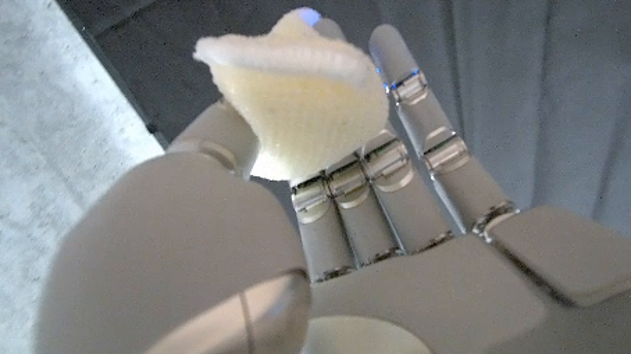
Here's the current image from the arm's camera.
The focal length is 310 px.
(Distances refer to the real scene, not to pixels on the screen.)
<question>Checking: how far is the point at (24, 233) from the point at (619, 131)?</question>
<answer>41.7 inches</answer>
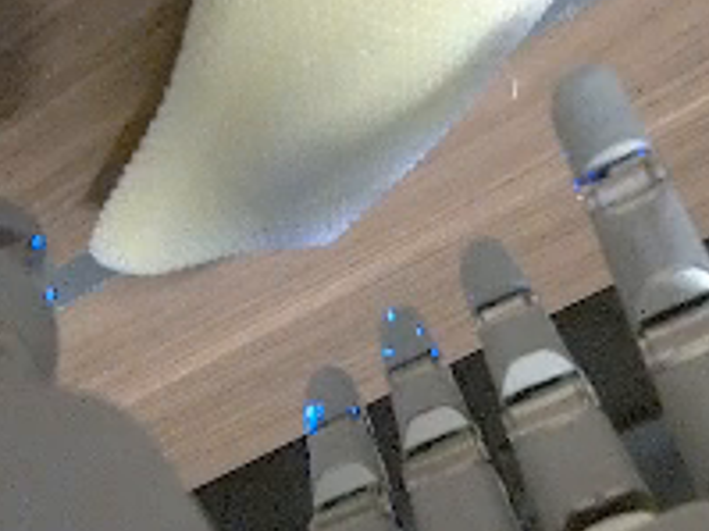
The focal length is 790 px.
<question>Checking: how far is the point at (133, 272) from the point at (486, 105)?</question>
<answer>4.2 inches</answer>
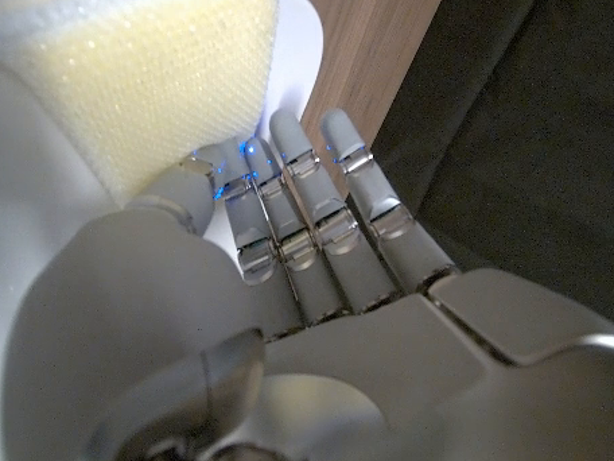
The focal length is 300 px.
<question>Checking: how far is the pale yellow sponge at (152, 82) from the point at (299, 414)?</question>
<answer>3.8 inches</answer>
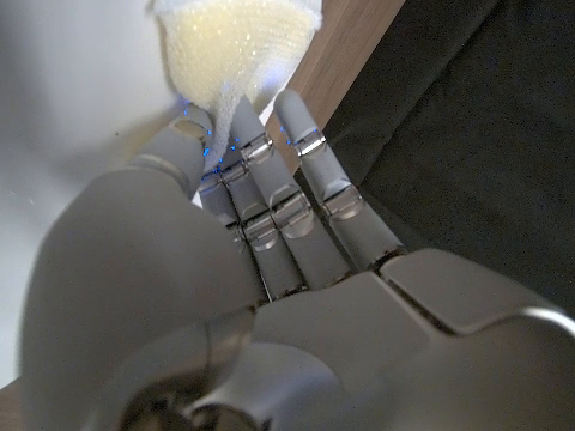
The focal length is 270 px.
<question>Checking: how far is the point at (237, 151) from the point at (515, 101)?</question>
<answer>13.6 inches</answer>
